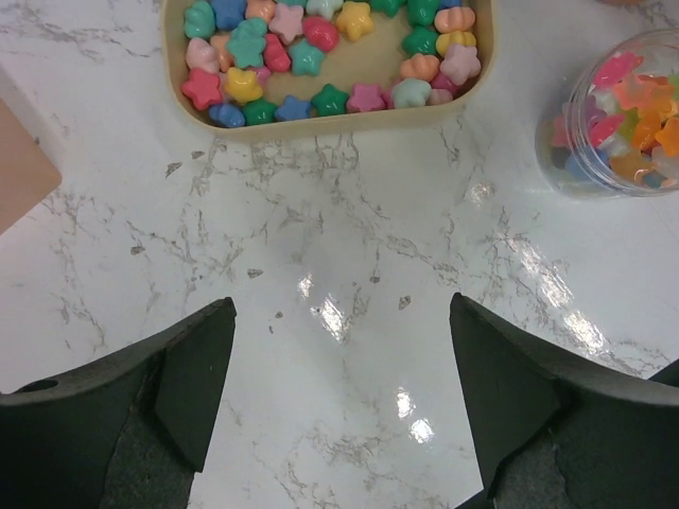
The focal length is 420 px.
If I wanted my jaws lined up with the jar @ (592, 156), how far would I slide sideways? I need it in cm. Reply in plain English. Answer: For the jar @ (592, 156): 13cm to the right.
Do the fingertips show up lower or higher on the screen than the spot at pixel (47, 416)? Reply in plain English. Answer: The fingertips are higher in the frame.
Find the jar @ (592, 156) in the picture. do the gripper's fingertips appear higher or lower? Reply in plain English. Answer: In the picture, the gripper's fingertips appear lower than the jar @ (592, 156).
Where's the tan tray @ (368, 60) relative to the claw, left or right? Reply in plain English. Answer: Right!
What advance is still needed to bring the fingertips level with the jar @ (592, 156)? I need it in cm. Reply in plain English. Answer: The jar @ (592, 156) is 10cm ahead.
